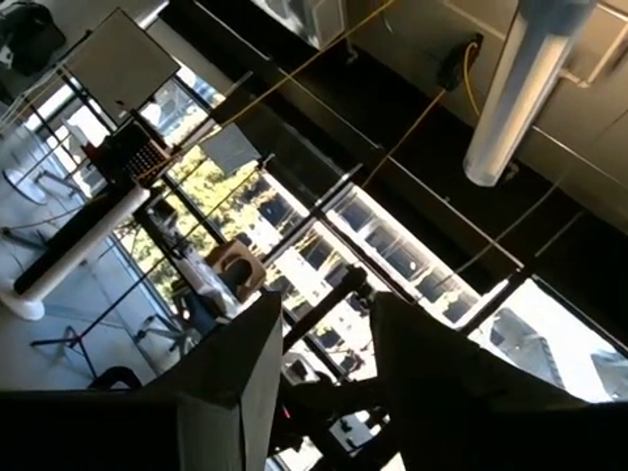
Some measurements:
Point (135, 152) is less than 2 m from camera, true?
no

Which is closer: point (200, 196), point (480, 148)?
The closer one is point (480, 148).

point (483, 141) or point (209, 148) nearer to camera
Point (483, 141) is in front.

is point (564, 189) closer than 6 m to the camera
yes

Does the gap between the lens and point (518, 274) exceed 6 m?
no

